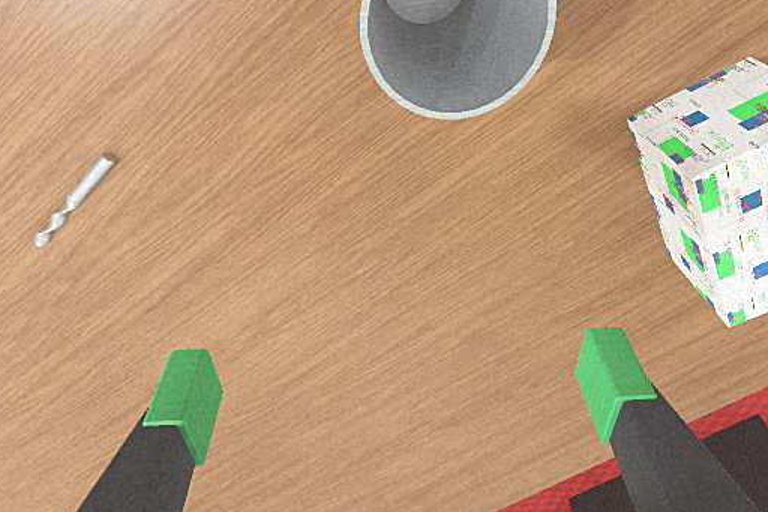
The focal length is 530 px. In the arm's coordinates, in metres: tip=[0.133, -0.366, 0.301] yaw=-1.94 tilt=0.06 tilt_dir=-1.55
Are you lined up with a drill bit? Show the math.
Drill bit: at (77, 195)
Where the gripper would land: (364, 68)
Error right in the picture ≈ -0.190 m
Error up in the picture ≈ -0.069 m
Picture right, in the arm's axes = (cos(yaw), sin(yaw)) = (cos(-1.94), sin(-1.94)) = (-0.361, -0.933)
Picture up, in the arm's axes = (-sin(yaw), cos(yaw)) = (0.933, -0.361)
Move = error right × picture right + error up × picture up = -0.190 × (-0.361, -0.933) + (-0.069) × (0.933, -0.361) = (0.004, 0.202) m
New position = tip + move = (0.133, -0.366) + (0.004, 0.202) = (0.137, -0.164) m
Distance to move = √(0.004² + 0.202²) = 0.202 m
Lined up (within 0.02 m)? 0.202 ≥ 0.02, so no
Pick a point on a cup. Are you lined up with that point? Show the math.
Cup: at (456, 14)
Where the gripper would land: (364, 68)
Error right in the picture ≈ 0.054 m
Error up in the picture ≈ 0.030 m
Picture right, in the arm's axes = (cos(yaw), sin(yaw)) = (cos(-1.94), sin(-1.94)) = (-0.361, -0.933)
Picture up, in the arm's axes = (-sin(yaw), cos(yaw)) = (0.933, -0.361)
Move = error right × picture right + error up × picture up = 0.054 × (-0.361, -0.933) + 0.030 × (0.933, -0.361) = (0.008, -0.061) m
New position = tip + move = (0.133, -0.366) + (0.008, -0.061) = (0.141, -0.427) m
Distance to move = √(0.008² + (-0.061)²) = 0.062 m
Lined up (within 0.02 m)? 0.062 ≥ 0.02, so no
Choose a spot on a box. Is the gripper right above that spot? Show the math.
Box: at (737, 186)
Where the gripper would land: (364, 68)
Error right in the picture ≈ 0.200 m
Error up in the picture ≈ -0.052 m
Picture right, in the arm's axes = (cos(yaw), sin(yaw)) = (cos(-1.94), sin(-1.94)) = (-0.361, -0.933)
Picture up, in the arm's axes = (-sin(yaw), cos(yaw)) = (0.933, -0.361)
Move = error right × picture right + error up × picture up = 0.200 × (-0.361, -0.933) + (-0.052) × (0.933, -0.361) = (-0.121, -0.168) m
New position = tip + move = (0.133, -0.366) + (-0.121, -0.168) = (0.012, -0.534) m
Distance to move = √((-0.121)² + (-0.168)²) = 0.207 m
Lined up (within 0.02 m)? 0.207 ≥ 0.02, so no
